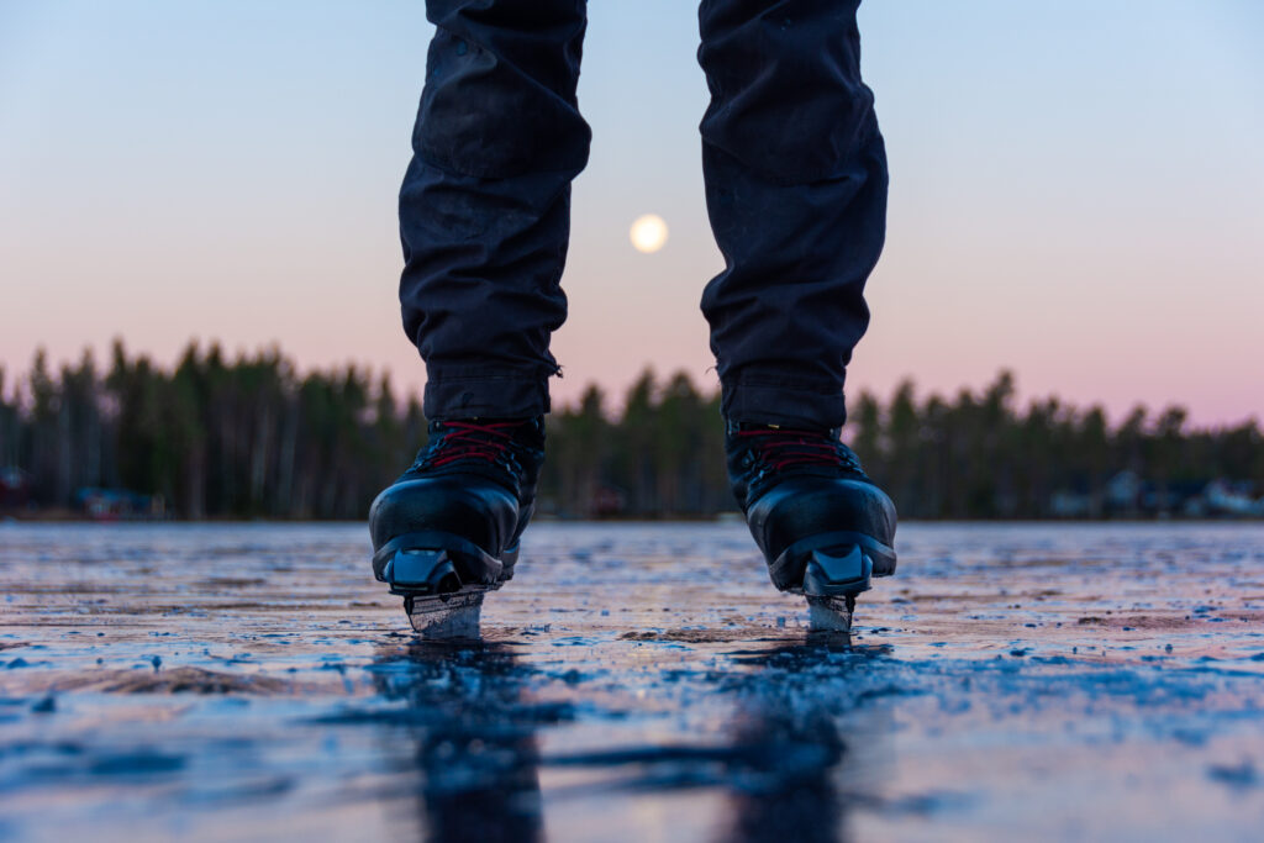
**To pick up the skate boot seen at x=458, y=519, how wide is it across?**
0.12 m

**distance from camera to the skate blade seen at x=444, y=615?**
1.52 m

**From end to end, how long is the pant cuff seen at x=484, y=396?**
0.12 m

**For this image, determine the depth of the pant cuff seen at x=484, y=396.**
1.64 m

